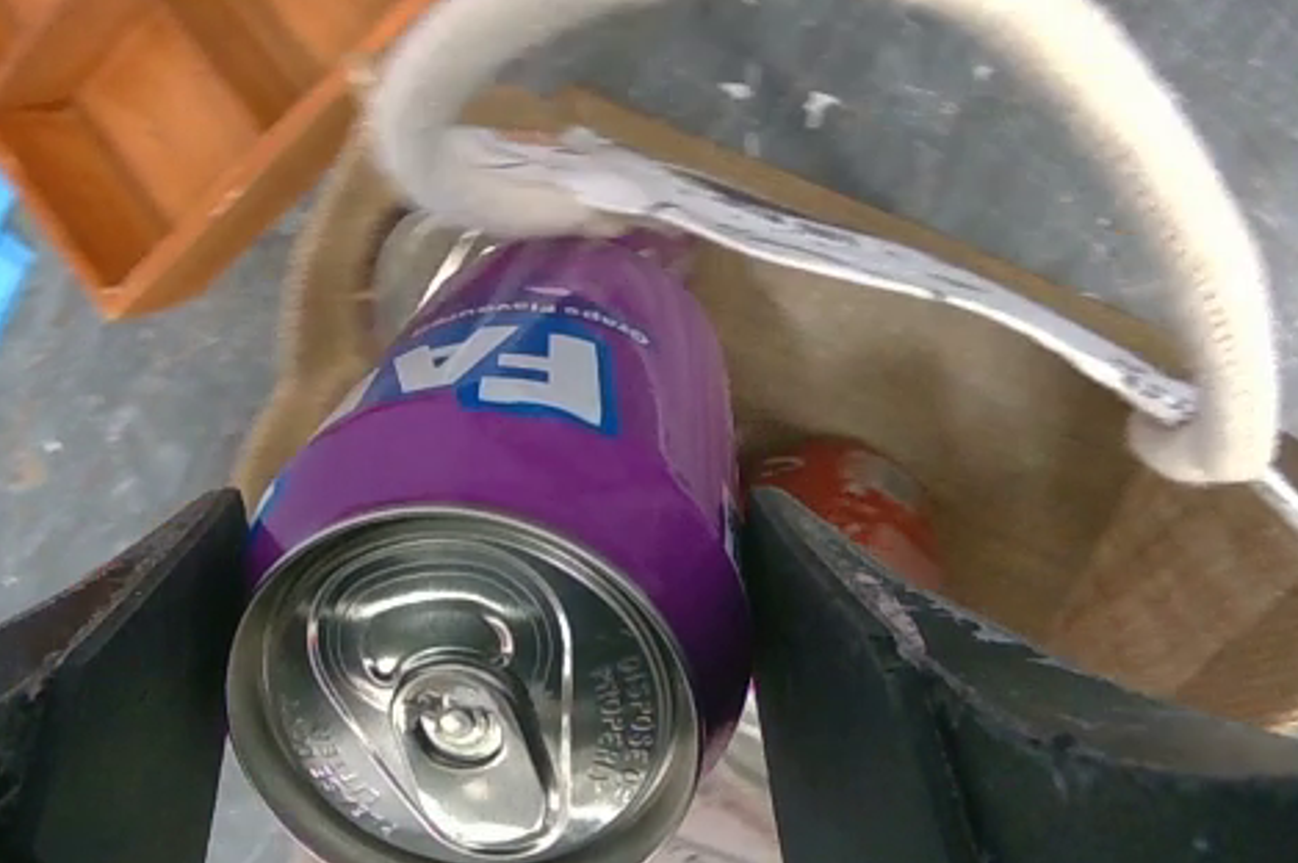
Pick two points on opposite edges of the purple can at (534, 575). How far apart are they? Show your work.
Real span ≈ 5.4 cm
Endpoints: (253, 599), (735, 558)
Span in the image = sqrt((735 - 253)^2 + (599 - 558)^2) = 484 px
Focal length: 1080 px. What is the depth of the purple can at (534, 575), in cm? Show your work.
Depth = focal length * real span / span in the image = 1080 * 5.4 / 484 = 12.0 cm
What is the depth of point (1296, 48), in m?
0.282
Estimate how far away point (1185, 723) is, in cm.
7.1
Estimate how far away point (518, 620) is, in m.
0.115
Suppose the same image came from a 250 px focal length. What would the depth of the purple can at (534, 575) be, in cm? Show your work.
Depth = focal length * real span / span in the image = 250 * 5.4 / 484 = 2.8 cm
